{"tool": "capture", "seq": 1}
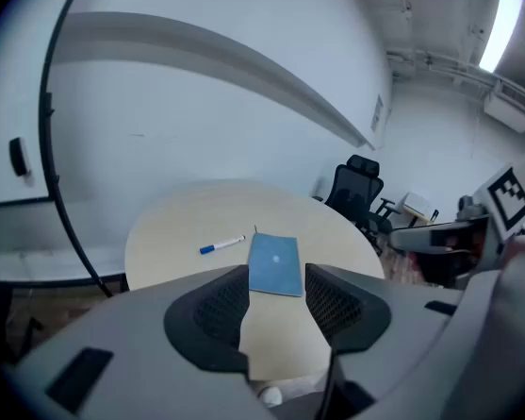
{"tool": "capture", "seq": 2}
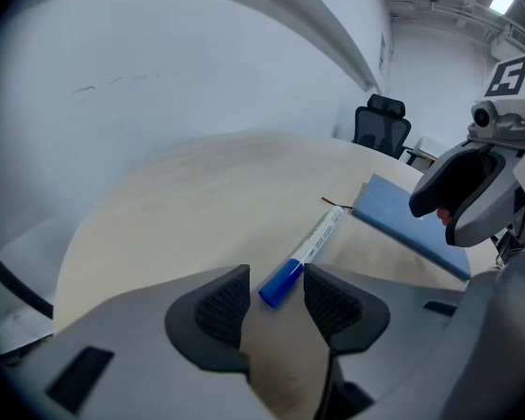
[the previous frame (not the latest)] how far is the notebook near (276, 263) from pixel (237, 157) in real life I'd say 75.0 centimetres.
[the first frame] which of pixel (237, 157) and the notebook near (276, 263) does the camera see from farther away Pixel (237, 157) is the farther one.
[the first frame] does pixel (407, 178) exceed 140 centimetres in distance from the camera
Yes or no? yes
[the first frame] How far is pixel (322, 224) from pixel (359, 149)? It's about 188.1 centimetres.
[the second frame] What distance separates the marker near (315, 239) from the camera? Around 13.6 centimetres.
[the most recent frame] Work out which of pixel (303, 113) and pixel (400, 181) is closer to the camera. Pixel (400, 181) is in front.
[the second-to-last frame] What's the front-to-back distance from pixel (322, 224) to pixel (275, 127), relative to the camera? Just about 24.3 centimetres.
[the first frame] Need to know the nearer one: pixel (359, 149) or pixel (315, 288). Pixel (315, 288) is the nearer one.
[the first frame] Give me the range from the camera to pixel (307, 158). Depth: 127.5 centimetres.
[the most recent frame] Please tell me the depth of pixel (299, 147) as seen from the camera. It's roughly 43.5 centimetres from the lens.
